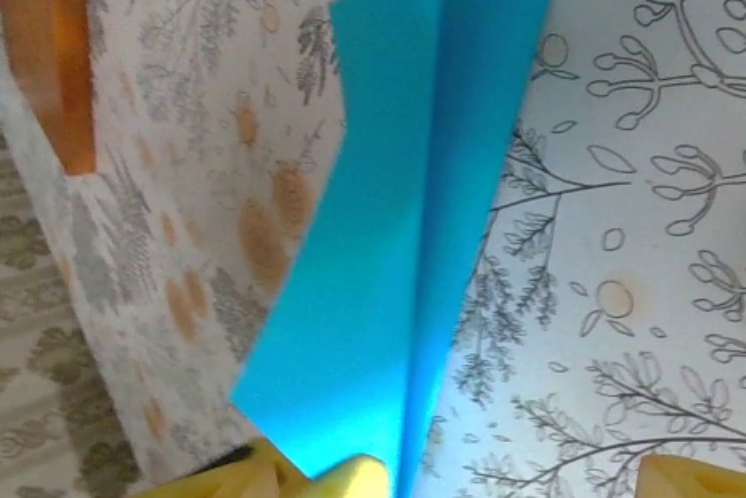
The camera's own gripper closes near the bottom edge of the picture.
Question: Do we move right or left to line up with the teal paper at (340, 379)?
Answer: left

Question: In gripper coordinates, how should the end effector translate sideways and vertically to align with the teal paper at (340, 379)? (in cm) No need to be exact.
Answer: left 3 and down 2

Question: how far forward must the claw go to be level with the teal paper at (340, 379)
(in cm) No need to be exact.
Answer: 6

